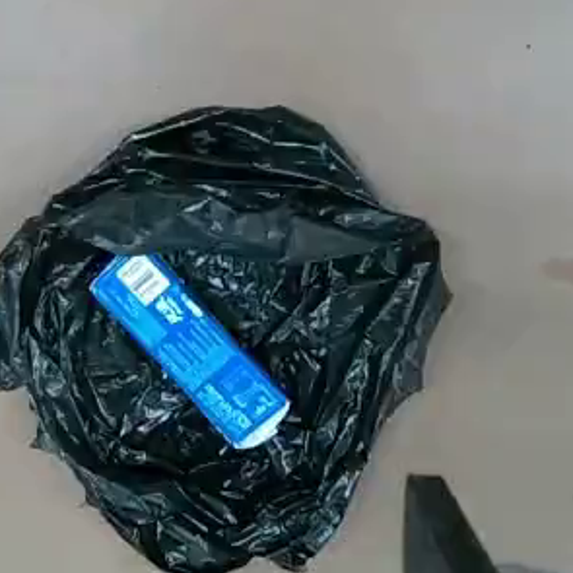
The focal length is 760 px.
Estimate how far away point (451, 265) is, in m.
0.641
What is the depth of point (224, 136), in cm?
59.4
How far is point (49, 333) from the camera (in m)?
0.625
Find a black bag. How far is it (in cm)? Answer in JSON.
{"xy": [360, 290], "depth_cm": 62.7}
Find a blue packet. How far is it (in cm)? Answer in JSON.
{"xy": [189, 350], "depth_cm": 58.4}
